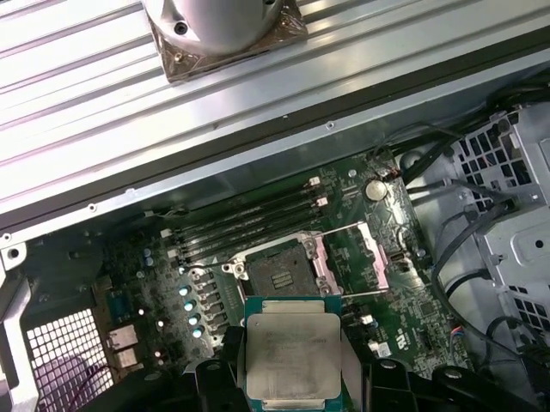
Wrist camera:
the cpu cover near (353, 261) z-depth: 328 mm.
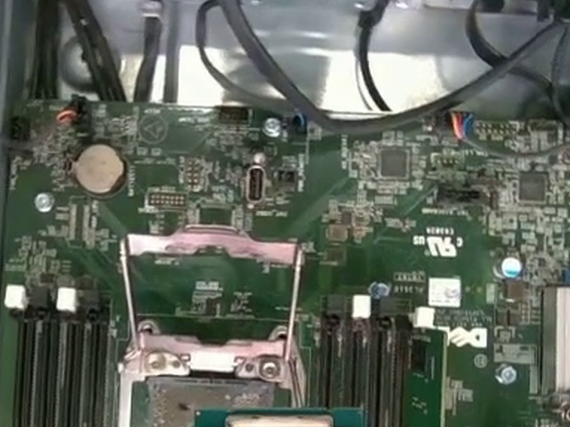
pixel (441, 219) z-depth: 252 mm.
